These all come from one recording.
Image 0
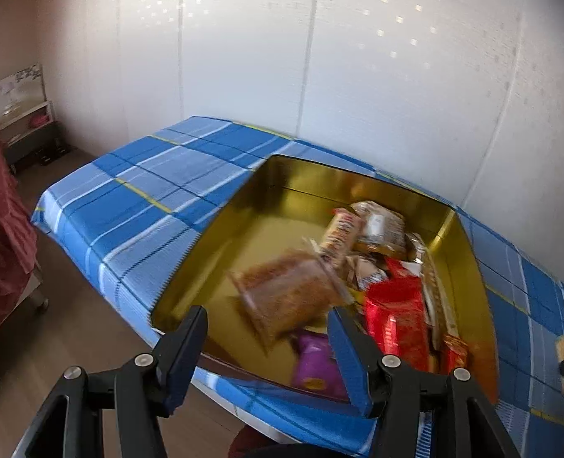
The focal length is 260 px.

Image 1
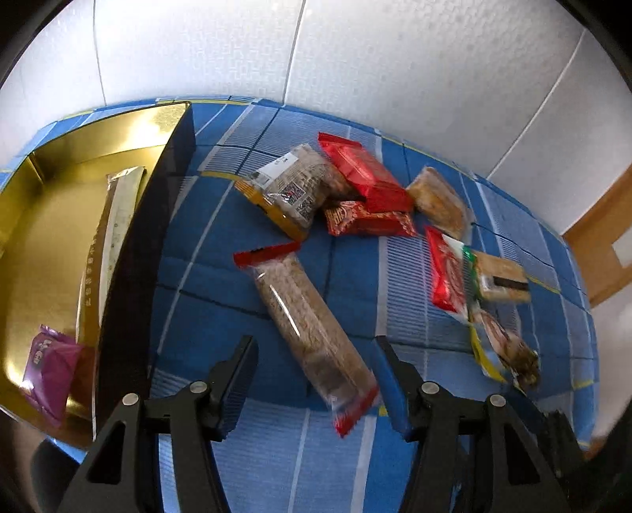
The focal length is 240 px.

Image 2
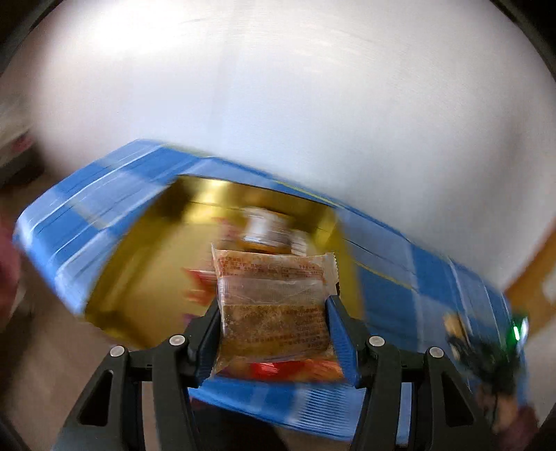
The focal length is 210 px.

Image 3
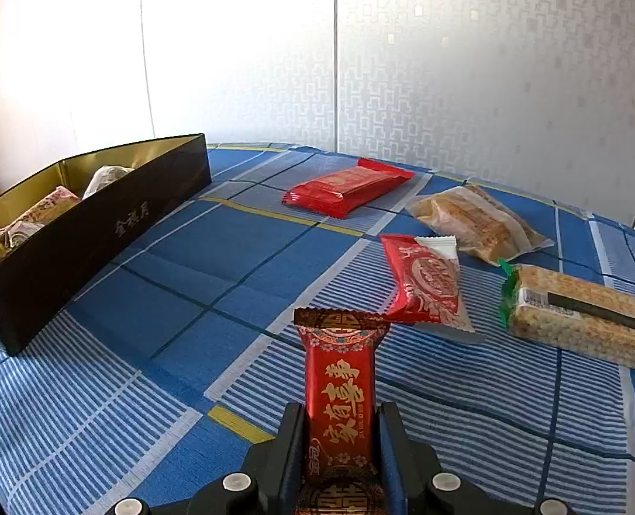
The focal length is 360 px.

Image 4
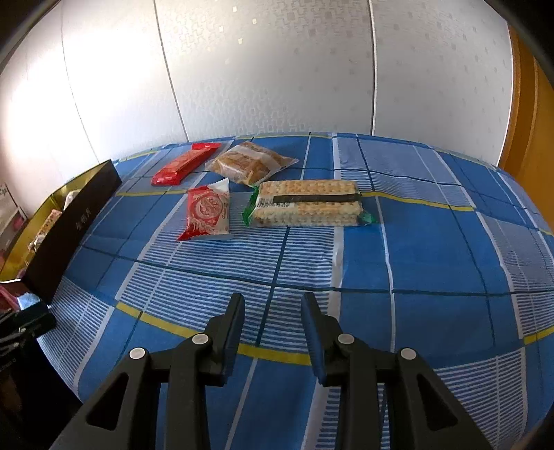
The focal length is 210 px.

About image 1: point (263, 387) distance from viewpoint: 0.125 m
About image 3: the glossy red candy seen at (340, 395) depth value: 0.108 m
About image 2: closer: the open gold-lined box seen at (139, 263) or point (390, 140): the open gold-lined box seen at (139, 263)
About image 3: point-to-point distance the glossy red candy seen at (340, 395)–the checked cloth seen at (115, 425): 0.095 m
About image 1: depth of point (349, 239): 0.185 m
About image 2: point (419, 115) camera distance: 0.317 m
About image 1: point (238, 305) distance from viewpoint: 0.143 m
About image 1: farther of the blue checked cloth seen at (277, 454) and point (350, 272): point (350, 272)
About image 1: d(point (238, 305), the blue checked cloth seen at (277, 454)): 0.093 m
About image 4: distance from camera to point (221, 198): 0.197 m
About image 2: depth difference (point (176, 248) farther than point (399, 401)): 0.227 m
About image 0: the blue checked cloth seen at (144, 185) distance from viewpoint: 0.343 m
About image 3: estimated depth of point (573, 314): 0.139 m
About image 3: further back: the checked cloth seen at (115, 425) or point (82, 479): the checked cloth seen at (115, 425)
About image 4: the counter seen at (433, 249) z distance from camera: 0.136 m
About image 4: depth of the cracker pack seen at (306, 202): 0.167 m
